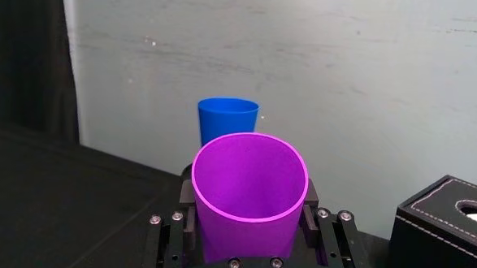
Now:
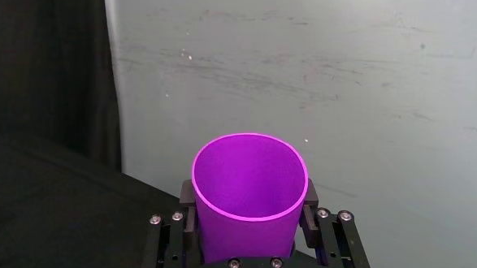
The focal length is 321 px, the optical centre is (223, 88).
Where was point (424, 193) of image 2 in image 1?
[359, 156]
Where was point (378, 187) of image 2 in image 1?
[323, 154]
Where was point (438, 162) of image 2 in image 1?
[370, 130]
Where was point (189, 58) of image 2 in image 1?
[153, 44]
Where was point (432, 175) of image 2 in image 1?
[366, 140]
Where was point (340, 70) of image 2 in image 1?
[292, 53]
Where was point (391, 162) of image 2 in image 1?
[333, 132]
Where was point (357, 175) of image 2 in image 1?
[305, 145]
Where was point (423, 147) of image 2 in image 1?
[359, 117]
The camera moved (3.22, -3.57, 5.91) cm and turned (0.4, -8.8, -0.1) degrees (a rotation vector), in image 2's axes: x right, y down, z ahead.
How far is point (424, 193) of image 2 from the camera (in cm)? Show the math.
Match in image 1: (359, 156)
Lens distortion: small
With the camera's turn undone = (359, 156) rotated by (-0.4, 8.8, 0.1) degrees = (422, 164)
Shift in y = 164 - 193 = -29 px
Pixels from centre = 164 - 88 = 76 px
Depth = (focal length × move down - pixels from centre × move ahead) / shift = (321 × (-3.57) - 76 × 5.91) / (-29) = (-1145.97 - 449.16) / (-29) = -1595.13 / (-29) = 55.0 cm
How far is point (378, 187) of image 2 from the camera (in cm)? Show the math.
Match in image 1: (323, 154)
Lens distortion: small
With the camera's turn undone = (323, 154) rotated by (-0.4, 8.8, 0.1) degrees = (380, 161)
Shift in y = 161 - 187 = -26 px
Pixels from centre = 161 - 88 = 73 px
Depth = (focal length × move down - pixels from centre × move ahead) / shift = (321 × (-3.57) - 73 × 5.91) / (-26) = (-1145.97 - 431.43) / (-26) = -1577.4 / (-26) = 60.7 cm
